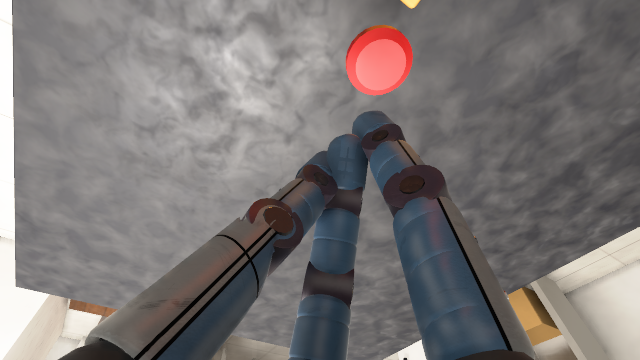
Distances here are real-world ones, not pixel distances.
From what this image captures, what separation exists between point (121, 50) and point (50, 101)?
0.125 meters

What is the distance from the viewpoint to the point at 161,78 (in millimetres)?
347

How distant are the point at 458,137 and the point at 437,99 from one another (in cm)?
7.1

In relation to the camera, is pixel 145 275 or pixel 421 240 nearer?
pixel 421 240

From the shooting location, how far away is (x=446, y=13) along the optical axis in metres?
0.311

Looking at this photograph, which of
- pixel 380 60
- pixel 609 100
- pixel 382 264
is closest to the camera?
pixel 380 60

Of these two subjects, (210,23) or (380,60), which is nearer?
(380,60)

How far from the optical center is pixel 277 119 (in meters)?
0.385

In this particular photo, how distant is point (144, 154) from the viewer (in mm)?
415

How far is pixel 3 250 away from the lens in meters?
1.578

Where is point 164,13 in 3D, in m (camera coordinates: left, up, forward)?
(0.160, 0.172, 0.305)

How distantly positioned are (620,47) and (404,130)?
252 millimetres

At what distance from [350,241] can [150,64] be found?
341 millimetres

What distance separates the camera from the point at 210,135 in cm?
39.8

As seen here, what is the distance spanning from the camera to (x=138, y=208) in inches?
18.94

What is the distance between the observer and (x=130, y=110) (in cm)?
37.2

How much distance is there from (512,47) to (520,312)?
206.3cm

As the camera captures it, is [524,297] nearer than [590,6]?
No

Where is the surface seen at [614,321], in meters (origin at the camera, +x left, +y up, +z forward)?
(-1.877, -0.902, 1.883)

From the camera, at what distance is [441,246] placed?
0.214ft

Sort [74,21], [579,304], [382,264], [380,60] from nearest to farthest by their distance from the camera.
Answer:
[380,60] → [74,21] → [382,264] → [579,304]

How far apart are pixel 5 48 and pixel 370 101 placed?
1.348 m

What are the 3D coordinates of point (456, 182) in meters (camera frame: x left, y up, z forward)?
(-0.214, -0.004, 0.462)
